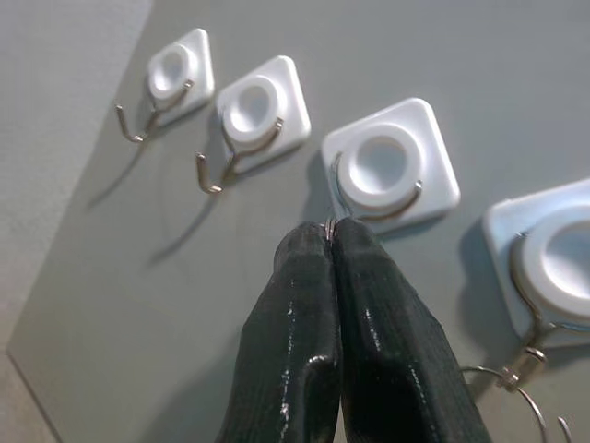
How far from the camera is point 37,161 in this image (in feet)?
0.812

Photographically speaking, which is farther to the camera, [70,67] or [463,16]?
[70,67]

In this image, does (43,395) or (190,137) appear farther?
(43,395)

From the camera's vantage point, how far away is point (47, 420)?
22.2 centimetres

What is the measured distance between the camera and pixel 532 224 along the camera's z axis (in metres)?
0.105

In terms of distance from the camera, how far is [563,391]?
0.321ft

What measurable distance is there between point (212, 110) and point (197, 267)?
7.6 cm

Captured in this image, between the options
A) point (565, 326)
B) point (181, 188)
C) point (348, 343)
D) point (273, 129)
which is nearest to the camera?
point (348, 343)

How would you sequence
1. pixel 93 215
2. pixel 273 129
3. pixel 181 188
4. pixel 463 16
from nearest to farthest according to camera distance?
1. pixel 463 16
2. pixel 273 129
3. pixel 181 188
4. pixel 93 215

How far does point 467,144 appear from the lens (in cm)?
12.1

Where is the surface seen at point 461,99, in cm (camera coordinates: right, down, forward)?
(5.6, -4.0, 12.3)

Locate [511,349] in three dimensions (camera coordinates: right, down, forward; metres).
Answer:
(0.062, 0.037, 0.107)

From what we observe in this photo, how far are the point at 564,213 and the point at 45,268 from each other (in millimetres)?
279

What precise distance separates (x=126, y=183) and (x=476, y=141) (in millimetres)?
178

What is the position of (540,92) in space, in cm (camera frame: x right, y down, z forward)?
(7.5, -3.9, 11.2)

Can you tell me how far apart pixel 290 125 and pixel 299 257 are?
9.1 centimetres

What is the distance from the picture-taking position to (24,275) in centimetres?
24.6

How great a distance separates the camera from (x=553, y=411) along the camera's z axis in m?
0.098

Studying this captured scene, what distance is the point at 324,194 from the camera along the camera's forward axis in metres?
0.145

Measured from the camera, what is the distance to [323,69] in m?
0.153

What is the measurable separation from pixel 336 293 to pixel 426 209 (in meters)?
0.064

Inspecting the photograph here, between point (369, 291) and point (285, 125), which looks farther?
point (285, 125)
